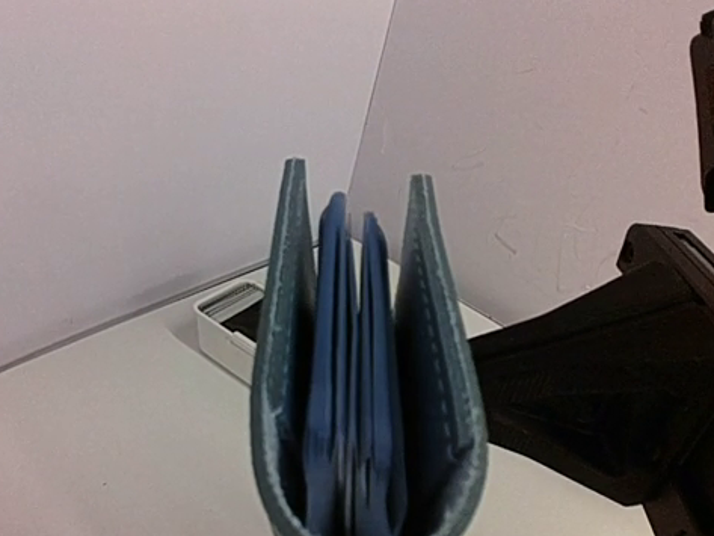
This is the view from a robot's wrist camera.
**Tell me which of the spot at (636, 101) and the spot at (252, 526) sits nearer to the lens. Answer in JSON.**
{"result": "spot at (252, 526)"}

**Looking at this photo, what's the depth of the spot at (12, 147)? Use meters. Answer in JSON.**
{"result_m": 0.416}

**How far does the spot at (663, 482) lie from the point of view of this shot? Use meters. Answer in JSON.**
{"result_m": 0.123}

